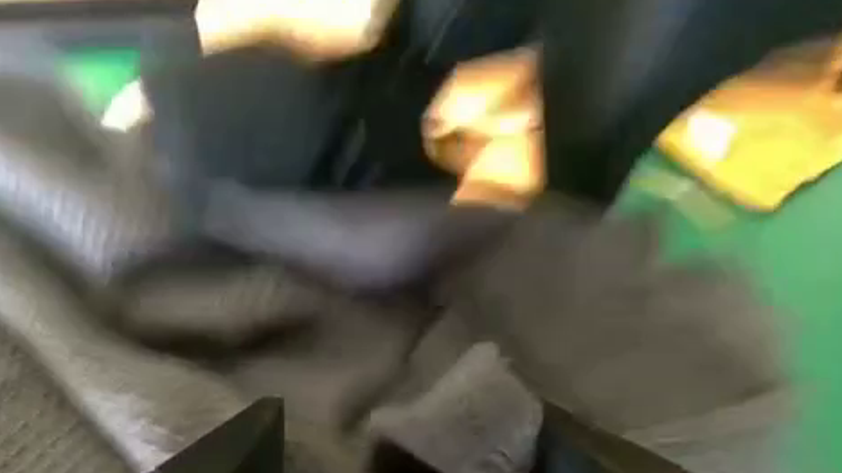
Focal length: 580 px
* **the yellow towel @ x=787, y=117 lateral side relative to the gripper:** right
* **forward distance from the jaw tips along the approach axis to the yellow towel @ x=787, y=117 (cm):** 27
